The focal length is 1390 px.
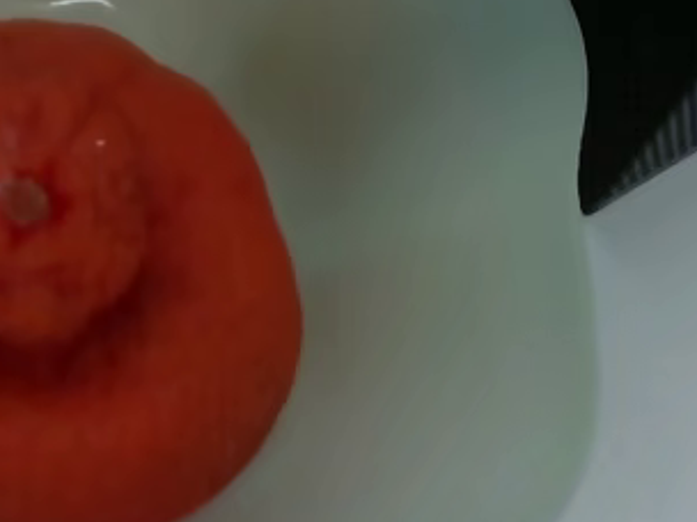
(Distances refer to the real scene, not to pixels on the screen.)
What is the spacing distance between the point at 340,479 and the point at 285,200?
0.201 feet

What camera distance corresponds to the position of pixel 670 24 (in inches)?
8.88

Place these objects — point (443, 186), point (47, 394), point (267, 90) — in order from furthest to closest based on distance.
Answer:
point (267, 90)
point (443, 186)
point (47, 394)

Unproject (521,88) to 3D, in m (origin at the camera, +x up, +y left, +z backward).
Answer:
(0.028, -0.028, -0.228)

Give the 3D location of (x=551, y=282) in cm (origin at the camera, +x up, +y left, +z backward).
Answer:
(-0.3, -3.1, -21.3)

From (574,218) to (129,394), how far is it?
7.2cm

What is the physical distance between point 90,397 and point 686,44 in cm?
10.9

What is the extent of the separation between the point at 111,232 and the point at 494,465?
6.6 cm

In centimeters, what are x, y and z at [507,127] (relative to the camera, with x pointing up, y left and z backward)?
(2.2, -2.6, -22.7)

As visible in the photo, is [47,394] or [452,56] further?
[452,56]

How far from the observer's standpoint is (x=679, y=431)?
26.5 cm

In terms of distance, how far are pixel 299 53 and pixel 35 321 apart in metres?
0.085

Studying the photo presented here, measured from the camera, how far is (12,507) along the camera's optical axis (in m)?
0.197

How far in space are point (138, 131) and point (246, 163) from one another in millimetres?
22

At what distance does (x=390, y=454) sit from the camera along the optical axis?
8.57 inches

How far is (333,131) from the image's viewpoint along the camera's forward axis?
0.253 m

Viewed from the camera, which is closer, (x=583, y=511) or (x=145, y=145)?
(x=145, y=145)

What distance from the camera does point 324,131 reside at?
0.833 ft

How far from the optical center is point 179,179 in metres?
0.208

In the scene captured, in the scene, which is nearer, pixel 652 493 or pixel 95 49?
pixel 95 49

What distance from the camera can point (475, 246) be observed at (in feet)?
0.738

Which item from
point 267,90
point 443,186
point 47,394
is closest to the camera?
point 47,394

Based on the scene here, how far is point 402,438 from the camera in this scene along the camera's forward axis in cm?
21.8
